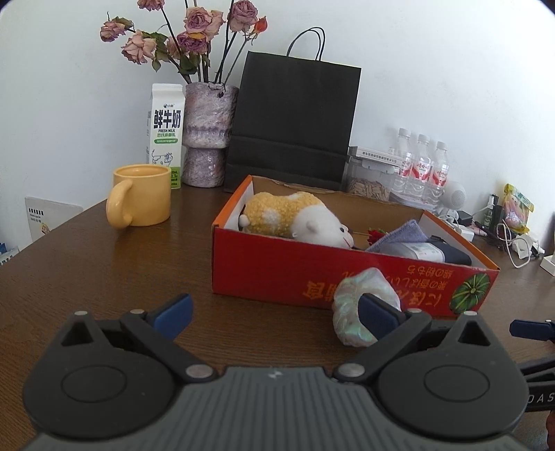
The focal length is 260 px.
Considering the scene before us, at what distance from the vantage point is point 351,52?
0.533m

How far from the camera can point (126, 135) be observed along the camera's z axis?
63.7 cm

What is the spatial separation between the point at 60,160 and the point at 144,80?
0.449 m

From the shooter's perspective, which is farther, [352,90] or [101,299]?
[352,90]

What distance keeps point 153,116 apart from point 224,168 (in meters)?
0.213

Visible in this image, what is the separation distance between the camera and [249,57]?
0.470 meters

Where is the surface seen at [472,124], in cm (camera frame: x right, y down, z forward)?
(60.0, -32.9, 56.9)

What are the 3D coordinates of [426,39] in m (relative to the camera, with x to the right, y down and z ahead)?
(0.430, -0.548, 0.489)

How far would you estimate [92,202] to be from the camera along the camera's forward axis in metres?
0.722

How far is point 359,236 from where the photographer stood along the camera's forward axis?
0.443 m

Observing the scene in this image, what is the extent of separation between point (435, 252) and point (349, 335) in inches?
6.11

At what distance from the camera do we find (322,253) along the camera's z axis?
21.6cm

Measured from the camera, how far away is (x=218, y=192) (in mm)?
564

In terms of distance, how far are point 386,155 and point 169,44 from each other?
22.10 inches

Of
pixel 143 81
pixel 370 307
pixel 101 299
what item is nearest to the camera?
pixel 370 307

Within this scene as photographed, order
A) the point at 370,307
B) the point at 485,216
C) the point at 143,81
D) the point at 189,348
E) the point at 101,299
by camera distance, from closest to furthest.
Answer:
the point at 370,307 → the point at 189,348 → the point at 101,299 → the point at 143,81 → the point at 485,216

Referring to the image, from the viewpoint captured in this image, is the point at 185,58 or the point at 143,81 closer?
the point at 185,58

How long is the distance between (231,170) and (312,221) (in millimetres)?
347

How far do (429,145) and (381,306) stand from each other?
0.664 m

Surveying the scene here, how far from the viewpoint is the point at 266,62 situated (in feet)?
1.558

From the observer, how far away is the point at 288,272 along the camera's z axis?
0.226m

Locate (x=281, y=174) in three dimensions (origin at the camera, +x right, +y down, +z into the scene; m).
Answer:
(0.013, -0.126, 0.558)
